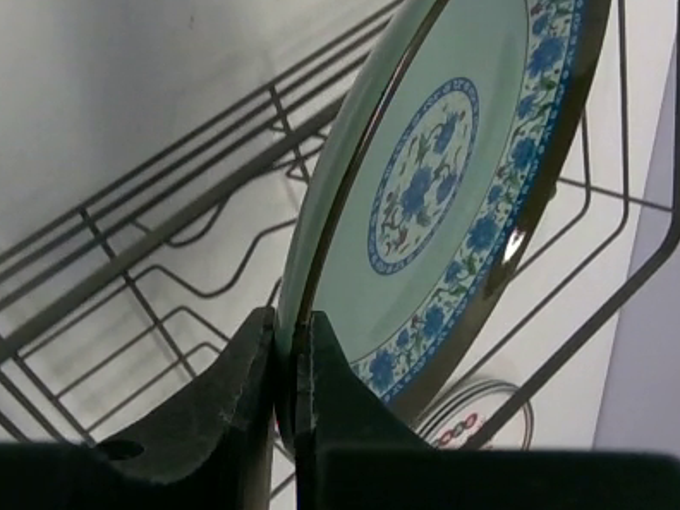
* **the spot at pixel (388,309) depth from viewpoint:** 20.0 centimeters.
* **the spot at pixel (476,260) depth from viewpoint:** 22.7 centimeters.
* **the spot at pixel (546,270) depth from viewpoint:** 59.9 centimeters.
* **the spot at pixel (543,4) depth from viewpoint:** 18.5 centimeters.
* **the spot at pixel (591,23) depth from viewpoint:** 19.9 centimeters.
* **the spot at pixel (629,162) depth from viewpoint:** 62.2 centimeters.
